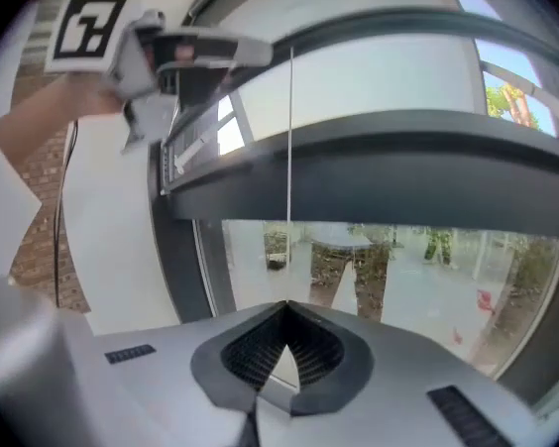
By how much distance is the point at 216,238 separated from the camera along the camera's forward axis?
1.621 ft

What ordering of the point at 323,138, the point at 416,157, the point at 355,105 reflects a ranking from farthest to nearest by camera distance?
the point at 355,105, the point at 323,138, the point at 416,157

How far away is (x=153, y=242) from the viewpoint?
1.220 ft

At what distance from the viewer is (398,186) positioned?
0.12 m

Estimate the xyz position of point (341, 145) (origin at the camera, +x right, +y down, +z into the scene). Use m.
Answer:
(0.061, -0.079, 0.134)

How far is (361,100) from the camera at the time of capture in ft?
1.06

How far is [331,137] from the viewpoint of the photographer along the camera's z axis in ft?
0.45

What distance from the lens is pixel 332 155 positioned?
141mm

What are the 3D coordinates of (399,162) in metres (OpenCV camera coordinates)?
(0.112, -0.059, 0.111)

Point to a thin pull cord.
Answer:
[289, 170]

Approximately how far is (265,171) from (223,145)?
1.399 ft

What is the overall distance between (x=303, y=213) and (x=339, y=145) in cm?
8.5

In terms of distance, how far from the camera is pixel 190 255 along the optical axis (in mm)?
435

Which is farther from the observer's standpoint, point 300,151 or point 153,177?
point 153,177

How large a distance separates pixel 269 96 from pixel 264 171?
454mm

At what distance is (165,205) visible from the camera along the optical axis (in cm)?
37.4

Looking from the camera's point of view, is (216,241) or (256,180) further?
(216,241)

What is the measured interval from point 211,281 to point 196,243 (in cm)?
14.6
